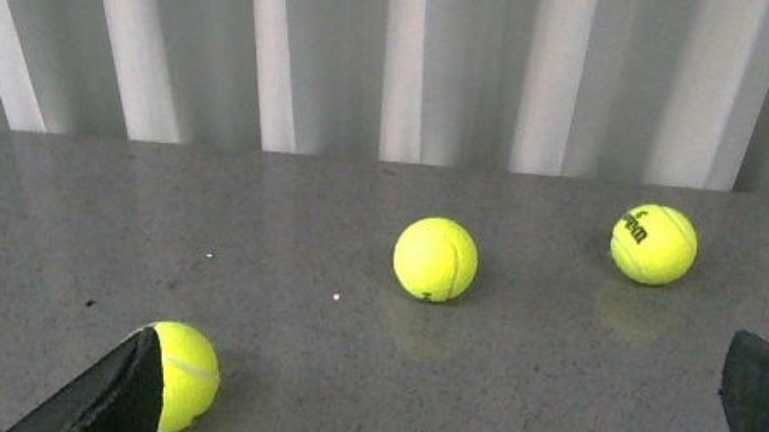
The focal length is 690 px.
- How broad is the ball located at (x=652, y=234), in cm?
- 6.8 cm.
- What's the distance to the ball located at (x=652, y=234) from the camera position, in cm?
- 56.5 cm.
